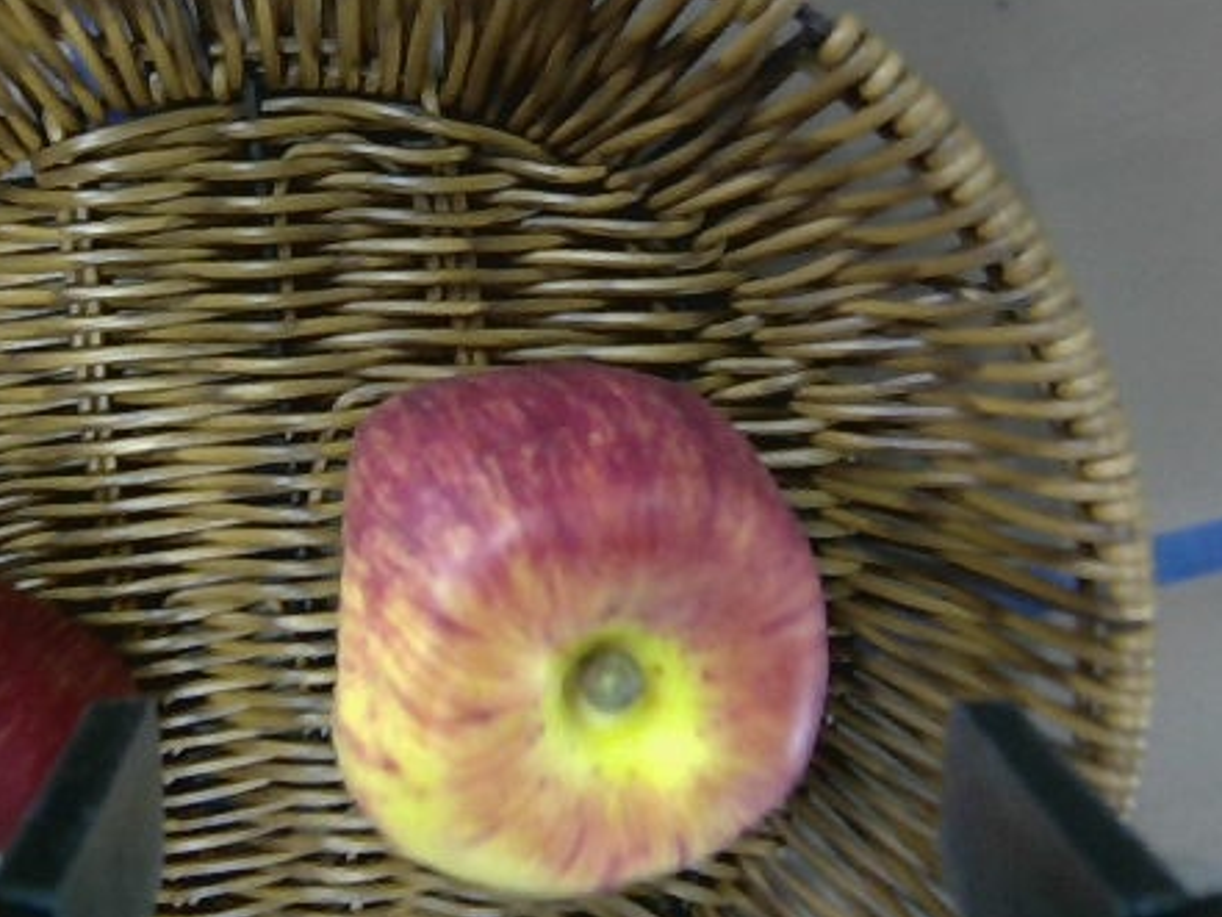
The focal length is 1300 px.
1. To get to the round woven wicker basket located at (18, 247) in this view, which way must the apple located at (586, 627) slide, left or right?
Left.
2. Hey, quick question: would the apple be too wide for the gripper if the fingers open to 5 cm? (yes/no)
Yes.
3. If the robot picked up the apple, which way would it have to carry it in the image to reach the round woven wicker basket located at (18, 247), down or up?
Up.
